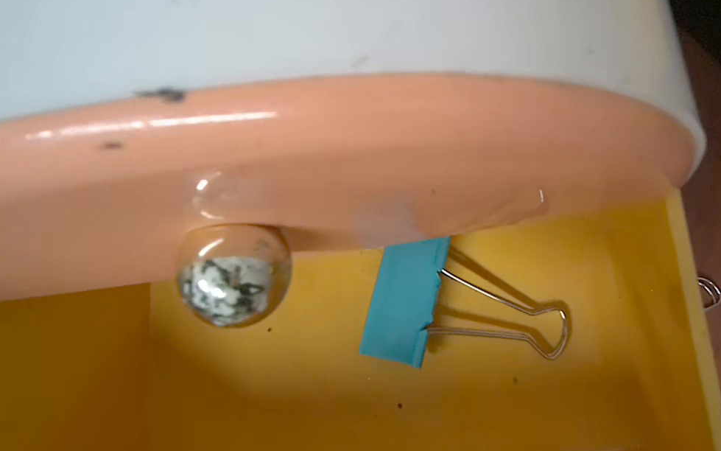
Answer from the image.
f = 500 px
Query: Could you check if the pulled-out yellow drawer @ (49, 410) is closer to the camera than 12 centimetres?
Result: No
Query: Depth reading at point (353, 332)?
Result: 21.6 centimetres
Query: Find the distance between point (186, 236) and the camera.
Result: 11.0 centimetres
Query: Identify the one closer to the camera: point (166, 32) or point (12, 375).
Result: Point (166, 32)
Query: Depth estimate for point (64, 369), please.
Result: 20.5 centimetres
